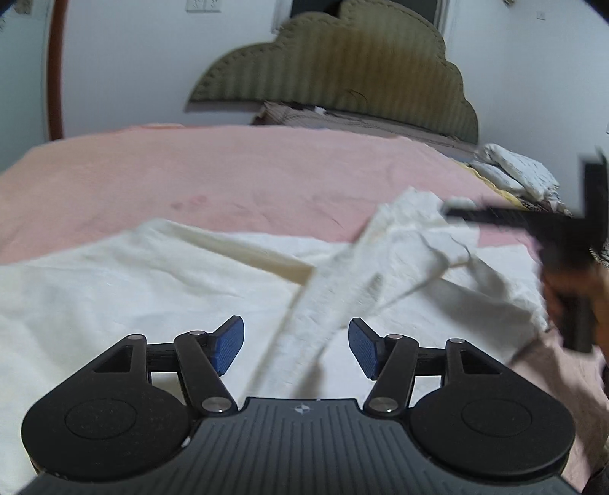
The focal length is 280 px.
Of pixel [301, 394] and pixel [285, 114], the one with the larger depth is pixel [285, 114].
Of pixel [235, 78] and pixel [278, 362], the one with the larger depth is pixel [235, 78].
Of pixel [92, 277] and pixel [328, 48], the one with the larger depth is pixel [328, 48].
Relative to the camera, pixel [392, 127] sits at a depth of 145.4cm.
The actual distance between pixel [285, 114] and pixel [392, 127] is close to 69.5cm.
